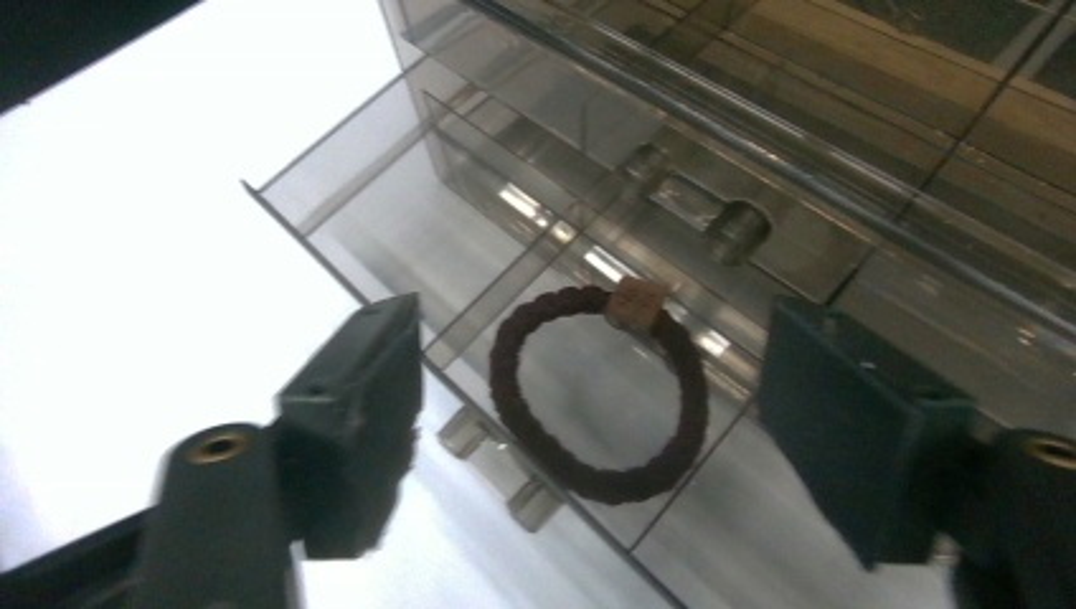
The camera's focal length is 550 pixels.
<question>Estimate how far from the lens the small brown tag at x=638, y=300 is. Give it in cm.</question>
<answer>15</answer>
